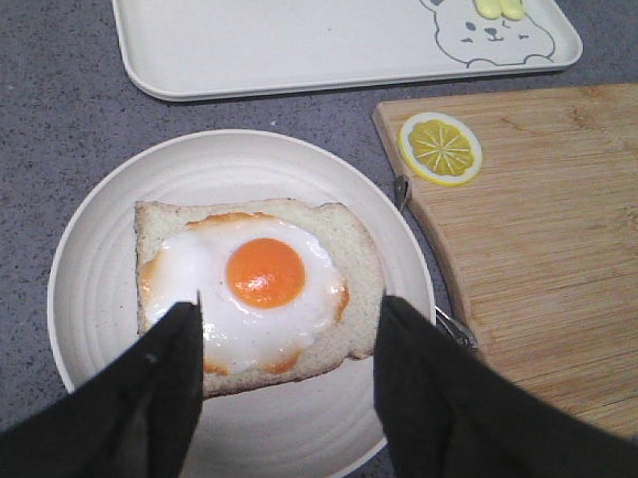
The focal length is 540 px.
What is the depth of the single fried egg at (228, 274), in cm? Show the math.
Real size: about 8.8 cm
Endpoints: (183, 229), (303, 349)
Size in pixels = sqrt((303 - 183)^2 + (349 - 229)^2) = 170 px
Depth = focal length * real size / size in pixels = 540 * 8.8 / 170 = 28.0 cm
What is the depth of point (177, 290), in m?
0.267
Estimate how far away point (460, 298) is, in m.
0.312
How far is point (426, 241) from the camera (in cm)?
34.1
